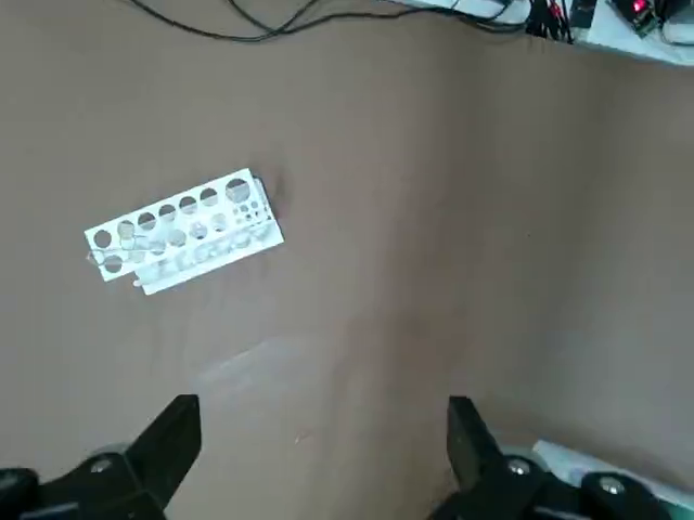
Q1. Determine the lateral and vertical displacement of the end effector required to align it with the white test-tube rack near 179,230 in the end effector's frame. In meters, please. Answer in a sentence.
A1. In the plane at right angles to the fingers, the tool must move to align with the white test-tube rack near 179,230 by 0.210 metres left and 0.048 metres up.

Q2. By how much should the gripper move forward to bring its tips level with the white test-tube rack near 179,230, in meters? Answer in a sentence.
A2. Ignoring sideways offset, the white test-tube rack near 179,230 is ahead of the fingertips along the tool axis by 0.374 metres.

